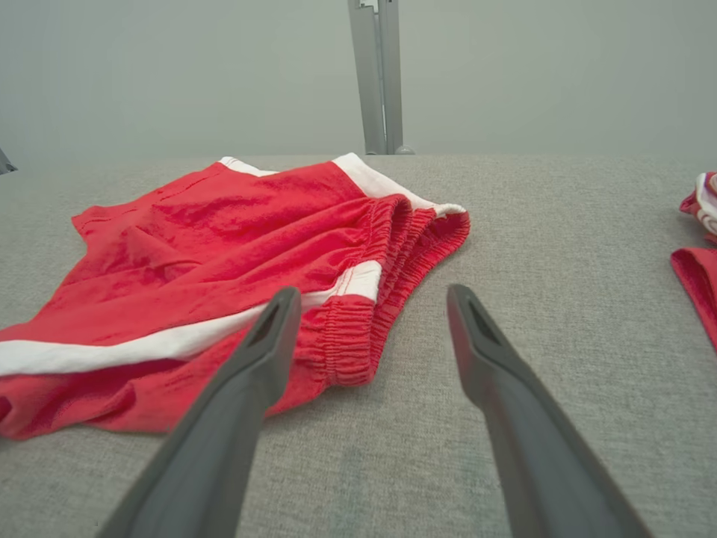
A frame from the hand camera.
more remote of the garment near (x=196, y=253) and the point at (x=362, y=119): The point at (x=362, y=119)
estimated depth of the point at (x=636, y=196): 27 cm
measured depth of the point at (x=615, y=425): 15 cm
which farther the point at (x=464, y=435) vs the point at (x=370, y=225): The point at (x=370, y=225)
the point at (x=314, y=518) distance from viewpoint: 14 cm
